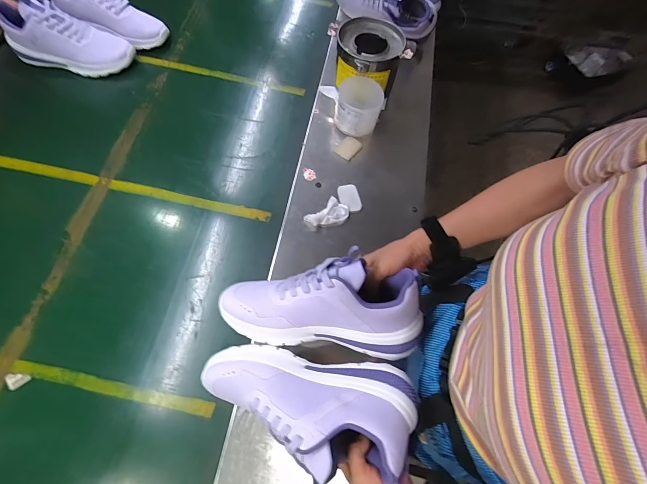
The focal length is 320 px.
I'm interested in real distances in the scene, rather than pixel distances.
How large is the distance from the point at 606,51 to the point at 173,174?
6.476ft

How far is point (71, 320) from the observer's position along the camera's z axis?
0.530 m

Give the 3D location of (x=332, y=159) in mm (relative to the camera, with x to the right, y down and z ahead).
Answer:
(18, -172, 657)

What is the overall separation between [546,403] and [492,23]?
71.07 inches

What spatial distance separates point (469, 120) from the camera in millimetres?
1765

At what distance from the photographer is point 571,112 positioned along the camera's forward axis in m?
1.580

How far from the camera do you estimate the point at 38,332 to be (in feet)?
1.712

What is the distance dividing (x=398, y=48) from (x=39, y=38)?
754 mm

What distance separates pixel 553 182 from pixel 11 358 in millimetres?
809

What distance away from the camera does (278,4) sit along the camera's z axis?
2.982ft

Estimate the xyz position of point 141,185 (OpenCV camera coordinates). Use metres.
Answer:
(-0.366, -0.113, 0.634)

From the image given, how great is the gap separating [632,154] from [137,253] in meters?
0.677

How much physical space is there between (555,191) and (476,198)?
0.080 meters

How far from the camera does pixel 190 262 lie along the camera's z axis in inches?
23.09

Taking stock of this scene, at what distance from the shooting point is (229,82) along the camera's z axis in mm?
764

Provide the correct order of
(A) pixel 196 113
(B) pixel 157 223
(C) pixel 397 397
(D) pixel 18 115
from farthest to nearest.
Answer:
(D) pixel 18 115 → (A) pixel 196 113 → (B) pixel 157 223 → (C) pixel 397 397

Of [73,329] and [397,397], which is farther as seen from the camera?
[73,329]

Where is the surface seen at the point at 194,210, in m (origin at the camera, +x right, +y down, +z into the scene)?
(-0.255, -0.063, 0.623)

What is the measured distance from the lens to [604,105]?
5.099 feet

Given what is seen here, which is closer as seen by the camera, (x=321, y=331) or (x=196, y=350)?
(x=321, y=331)

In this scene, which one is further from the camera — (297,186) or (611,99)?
(611,99)

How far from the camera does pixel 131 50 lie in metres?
0.719

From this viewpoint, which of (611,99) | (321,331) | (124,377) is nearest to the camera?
(321,331)
